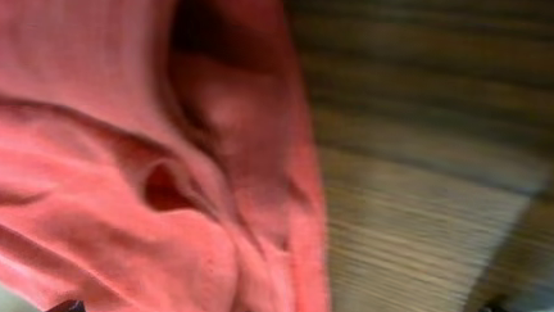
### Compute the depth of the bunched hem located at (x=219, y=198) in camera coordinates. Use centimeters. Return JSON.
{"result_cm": 10.4}

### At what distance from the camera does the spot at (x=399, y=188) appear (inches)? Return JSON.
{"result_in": 3.6}

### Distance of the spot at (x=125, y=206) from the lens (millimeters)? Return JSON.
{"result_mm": 132}

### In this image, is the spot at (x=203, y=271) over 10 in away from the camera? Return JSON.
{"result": false}

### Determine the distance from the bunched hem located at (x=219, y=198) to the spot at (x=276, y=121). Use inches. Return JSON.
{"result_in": 1.0}

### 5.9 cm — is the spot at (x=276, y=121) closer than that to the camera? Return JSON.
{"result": false}

